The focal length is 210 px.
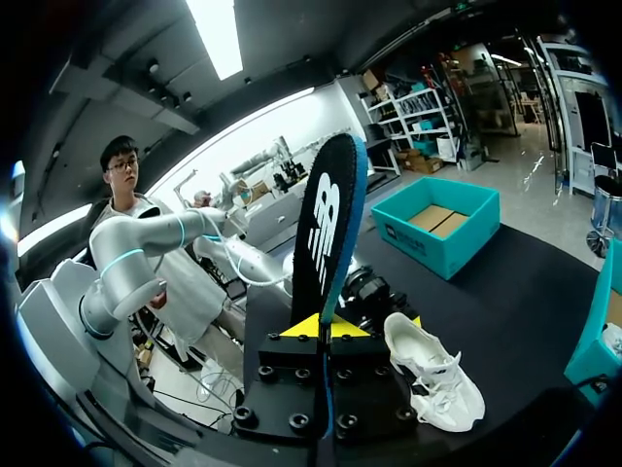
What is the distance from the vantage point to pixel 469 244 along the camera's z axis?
0.47 metres

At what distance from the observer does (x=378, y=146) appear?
10.515ft

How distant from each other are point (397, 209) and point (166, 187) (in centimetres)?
517.9

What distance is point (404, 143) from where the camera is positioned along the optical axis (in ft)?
13.55

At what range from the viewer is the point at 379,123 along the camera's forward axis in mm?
4088

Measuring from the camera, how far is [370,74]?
132.50 inches

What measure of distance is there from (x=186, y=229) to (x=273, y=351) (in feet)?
1.73

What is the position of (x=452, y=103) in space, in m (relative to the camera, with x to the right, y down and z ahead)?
(1.867, -2.013, 2.098)

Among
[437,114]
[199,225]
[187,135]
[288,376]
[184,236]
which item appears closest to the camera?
[288,376]

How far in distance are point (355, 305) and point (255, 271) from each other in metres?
0.29

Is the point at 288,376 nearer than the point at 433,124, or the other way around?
the point at 288,376

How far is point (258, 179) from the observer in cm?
430.7

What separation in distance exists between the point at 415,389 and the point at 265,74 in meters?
5.33

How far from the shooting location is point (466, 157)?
2499mm

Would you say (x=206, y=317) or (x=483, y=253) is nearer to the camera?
(x=483, y=253)

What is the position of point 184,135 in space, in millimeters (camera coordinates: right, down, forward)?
(-3312, -2416, 3451)

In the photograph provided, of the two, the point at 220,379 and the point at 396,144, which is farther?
the point at 396,144

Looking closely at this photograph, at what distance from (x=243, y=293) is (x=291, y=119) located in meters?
4.03

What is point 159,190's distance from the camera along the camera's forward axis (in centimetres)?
364.8

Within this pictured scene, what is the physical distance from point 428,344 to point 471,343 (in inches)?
4.62

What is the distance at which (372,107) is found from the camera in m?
4.11

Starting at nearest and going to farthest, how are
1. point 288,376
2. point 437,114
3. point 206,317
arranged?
point 288,376
point 206,317
point 437,114

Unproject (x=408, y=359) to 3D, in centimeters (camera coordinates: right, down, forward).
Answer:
(14.8, 21.5, 30.0)
